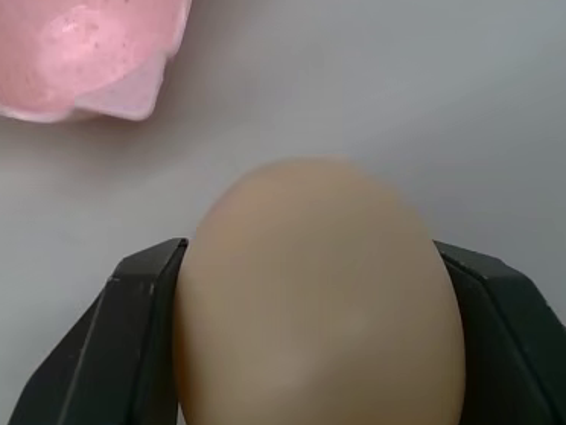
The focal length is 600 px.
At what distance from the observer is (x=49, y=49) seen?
11.2 centimetres

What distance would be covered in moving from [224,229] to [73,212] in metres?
0.04

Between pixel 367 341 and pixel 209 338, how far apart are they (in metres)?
0.02

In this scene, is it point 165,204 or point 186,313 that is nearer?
point 186,313

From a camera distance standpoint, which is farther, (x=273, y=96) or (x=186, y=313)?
(x=273, y=96)

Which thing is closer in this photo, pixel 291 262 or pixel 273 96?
pixel 291 262

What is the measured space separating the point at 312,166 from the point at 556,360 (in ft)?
0.14

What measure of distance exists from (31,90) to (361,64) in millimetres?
62

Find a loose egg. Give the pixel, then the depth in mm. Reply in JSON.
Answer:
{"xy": [317, 332], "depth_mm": 70}

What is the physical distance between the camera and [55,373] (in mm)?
66

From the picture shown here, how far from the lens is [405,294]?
0.245 ft

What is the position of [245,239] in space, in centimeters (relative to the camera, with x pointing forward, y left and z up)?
(7.8, 0.5, -0.4)

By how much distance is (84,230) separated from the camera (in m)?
0.10

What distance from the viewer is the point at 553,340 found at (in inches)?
2.77

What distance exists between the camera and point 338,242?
2.99 inches

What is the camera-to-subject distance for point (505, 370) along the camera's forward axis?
7.0cm

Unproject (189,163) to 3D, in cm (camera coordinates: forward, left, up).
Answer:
(10.9, 1.7, 0.9)

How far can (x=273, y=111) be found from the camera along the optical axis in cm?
11.4
